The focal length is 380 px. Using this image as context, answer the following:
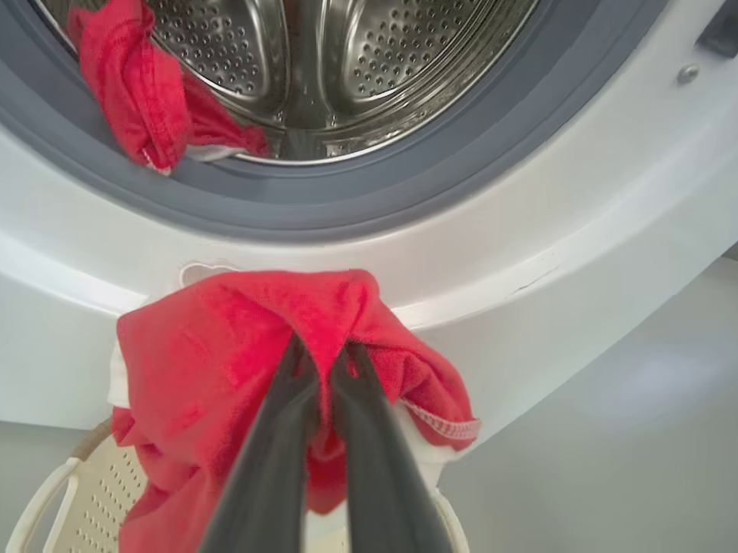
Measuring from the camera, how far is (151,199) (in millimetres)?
199

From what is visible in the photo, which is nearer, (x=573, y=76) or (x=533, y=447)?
(x=573, y=76)

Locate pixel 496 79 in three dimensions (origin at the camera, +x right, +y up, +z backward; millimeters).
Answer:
(64, 99, -198)

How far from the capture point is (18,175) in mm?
179

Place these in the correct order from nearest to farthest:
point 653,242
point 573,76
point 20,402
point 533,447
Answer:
point 573,76, point 653,242, point 20,402, point 533,447

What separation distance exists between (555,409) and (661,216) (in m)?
0.505

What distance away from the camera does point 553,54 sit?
0.571 ft

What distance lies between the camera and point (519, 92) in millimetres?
186

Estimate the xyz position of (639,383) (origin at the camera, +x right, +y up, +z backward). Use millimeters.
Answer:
(510, -204, -740)

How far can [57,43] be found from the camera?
0.200 m

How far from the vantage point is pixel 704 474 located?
62.6cm

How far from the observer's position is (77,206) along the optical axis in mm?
195

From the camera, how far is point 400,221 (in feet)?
0.739

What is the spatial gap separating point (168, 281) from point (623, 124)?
0.273 metres

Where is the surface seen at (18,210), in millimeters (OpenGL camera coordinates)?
(-202, 39, -191)

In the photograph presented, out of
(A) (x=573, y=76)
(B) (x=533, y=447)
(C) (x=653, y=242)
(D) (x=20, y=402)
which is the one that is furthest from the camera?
(B) (x=533, y=447)

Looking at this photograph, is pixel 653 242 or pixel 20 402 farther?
pixel 20 402

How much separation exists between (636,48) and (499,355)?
202mm

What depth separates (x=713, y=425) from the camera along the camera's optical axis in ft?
2.356

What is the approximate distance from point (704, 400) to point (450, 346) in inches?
30.99

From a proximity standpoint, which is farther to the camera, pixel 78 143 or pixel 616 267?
pixel 616 267

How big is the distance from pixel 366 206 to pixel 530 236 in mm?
100

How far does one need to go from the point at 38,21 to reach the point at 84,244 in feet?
0.430
